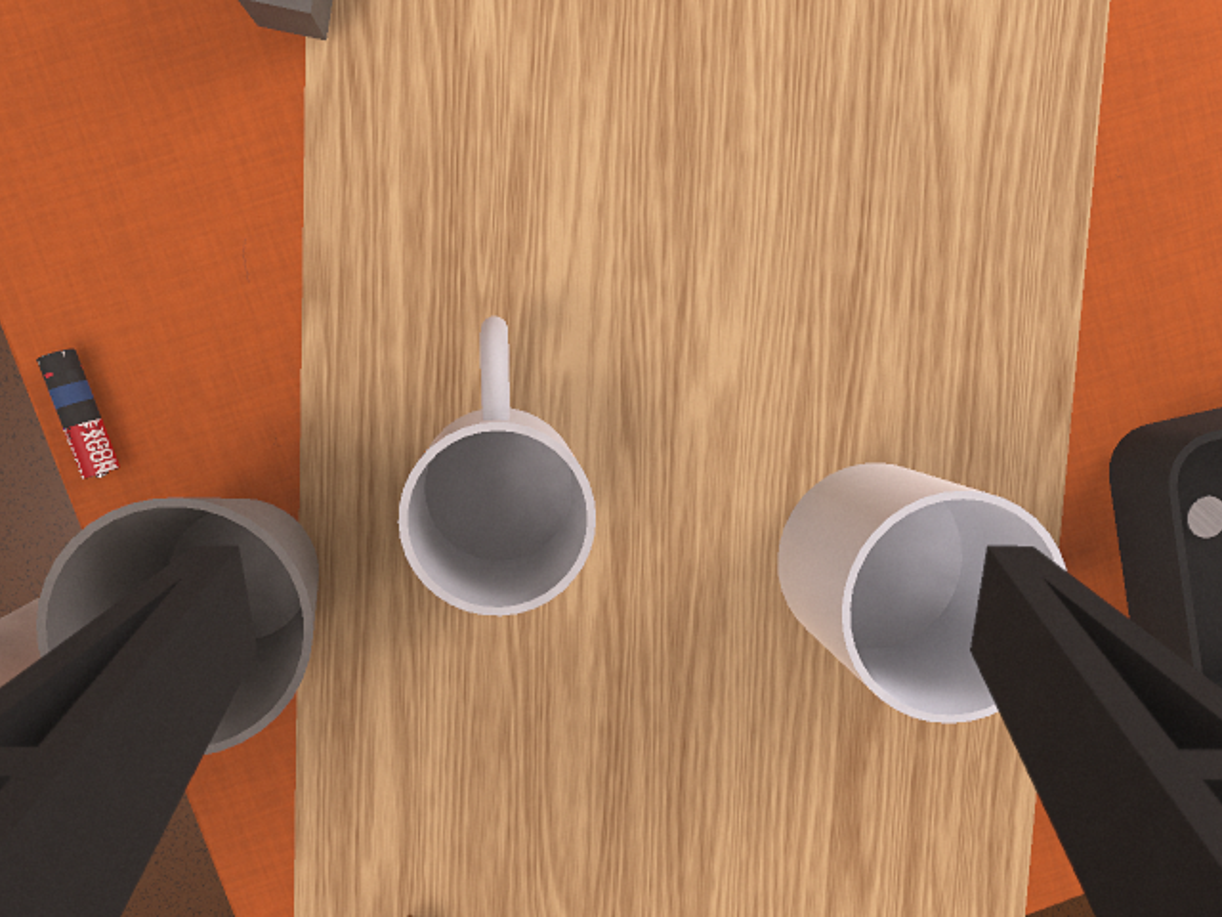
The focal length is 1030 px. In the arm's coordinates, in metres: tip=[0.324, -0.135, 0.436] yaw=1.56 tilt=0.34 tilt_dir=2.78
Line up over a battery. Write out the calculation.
Battery: pixel (79, 413)
Spot straight below the gripper: (527, 399)
Gap right in the picture ≈ -0.174 m
Gap up in the picture ≈ -0.003 m
Picture right, in the arm's axes = (cos(yaw), sin(yaw)) = (cos(1.56), sin(1.56)) = (0.011, 1.000)
Picture up, in the arm's axes = (-sin(yaw), cos(yaw)) = (-1.000, 0.011)
Move = gap right × picture right + gap up × picture up = -0.174 × (0.011, 1.000) + (-0.003) × (-1.000, 0.011) = (0.001, -0.174) m
Goal = tip + move = (0.324, -0.135) + (0.001, -0.174) = (0.325, -0.309) m
Distance to move = √(0.001² + (-0.174)²) = 0.174 m
Lined up to begin with (within 0.02 m)? 0.174 ≥ 0.02, so no
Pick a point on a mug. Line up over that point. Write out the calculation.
Mug: pixel (497, 503)
Spot straight below the gripper: (527, 399)
Gap right in the picture ≈ -0.013 m
Gap up in the picture ≈ -0.043 m
Picture right, in the arm's axes = (cos(yaw), sin(yaw)) = (cos(1.56), sin(1.56)) = (0.011, 1.000)
Picture up, in the arm's axes = (-sin(yaw), cos(yaw)) = (-1.000, 0.011)
Move = gap right × picture right + gap up × picture up = -0.013 × (0.011, 1.000) + (-0.043) × (-1.000, 0.011) = (0.043, -0.013) m
Goal = tip + move = (0.324, -0.135) + (0.043, -0.013) = (0.367, -0.148) m
Distance to move = √(0.043² + (-0.013)²) = 0.045 m
Lined up to begin with (within 0.02 m)? 0.045 ≥ 0.02, so no
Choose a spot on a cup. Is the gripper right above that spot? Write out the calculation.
Cup: pixel (161, 539)
Spot straight below the gripper: (527, 399)
Gap right in the picture ≈ -0.143 m
Gap up in the picture ≈ -0.053 m
Picture right, in the arm's axes = (cos(yaw), sin(yaw)) = (cos(1.56), sin(1.56)) = (0.011, 1.000)
Picture up, in the arm's axes = (-sin(yaw), cos(yaw)) = (-1.000, 0.011)
Move = gap right × picture right + gap up × picture up = -0.143 × (0.011, 1.000) + (-0.053) × (-1.000, 0.011) = (0.051, -0.144) m
Goal = tip + move = (0.324, -0.135) + (0.051, -0.144) = (0.375, -0.279) m
Distance to move = √(0.051² + (-0.144)²) = 0.153 m
Lined up (within 0.02 m)? 0.153 ≥ 0.02, so no
